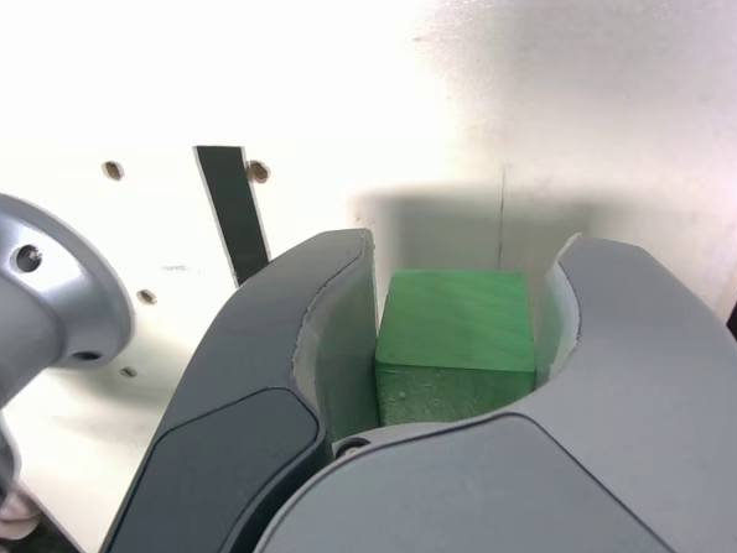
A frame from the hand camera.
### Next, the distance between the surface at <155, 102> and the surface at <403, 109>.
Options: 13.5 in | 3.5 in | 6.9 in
3.5 in

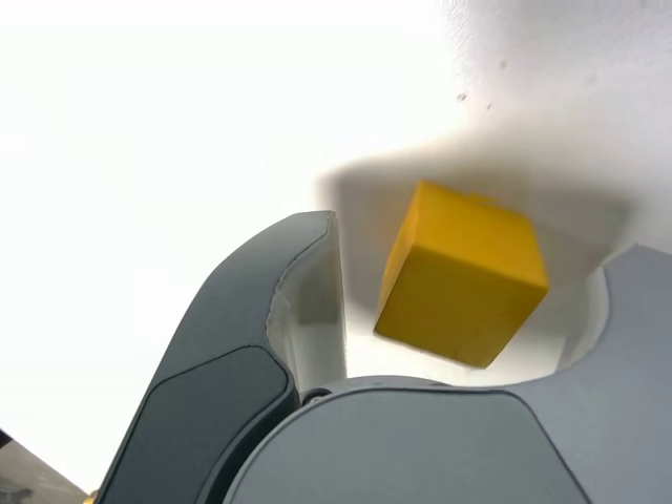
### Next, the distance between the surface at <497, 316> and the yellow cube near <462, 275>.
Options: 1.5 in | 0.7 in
0.7 in

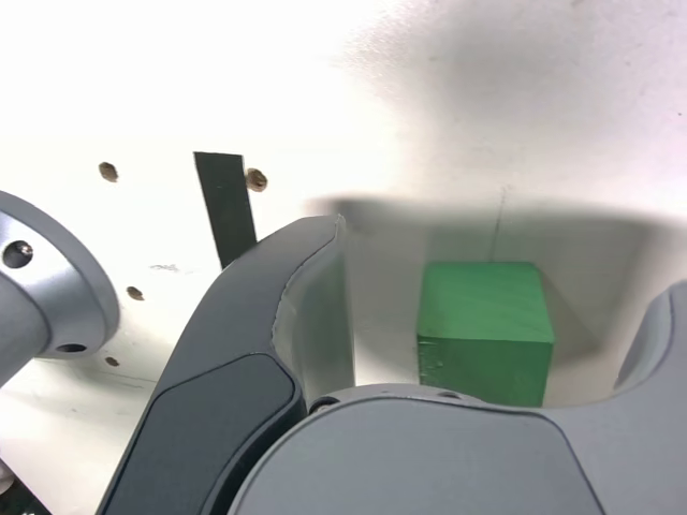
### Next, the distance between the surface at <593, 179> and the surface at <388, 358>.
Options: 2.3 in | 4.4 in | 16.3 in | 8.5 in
4.4 in

